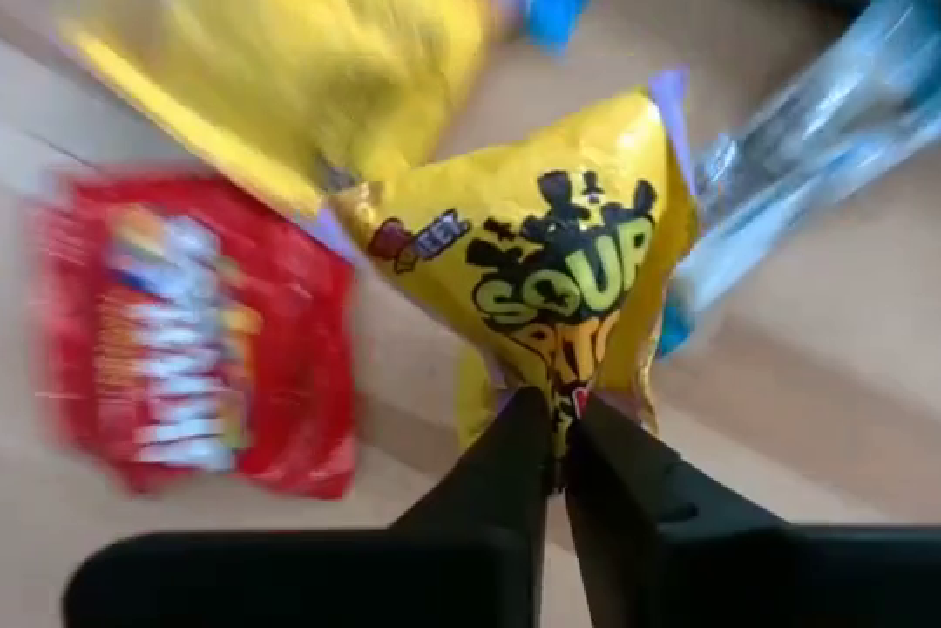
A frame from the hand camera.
Operator: Locate the red packet and estimate the distance from the camera (centimetres).
Robot: column 199, row 358, 12.9 centimetres
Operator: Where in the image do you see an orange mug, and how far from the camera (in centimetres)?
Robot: no orange mug visible
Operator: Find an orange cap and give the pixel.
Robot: can't see any orange cap
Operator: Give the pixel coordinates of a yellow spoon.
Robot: not in the image
Operator: Locate a yellow Sour Patch packet with one point.
Robot: column 548, row 288
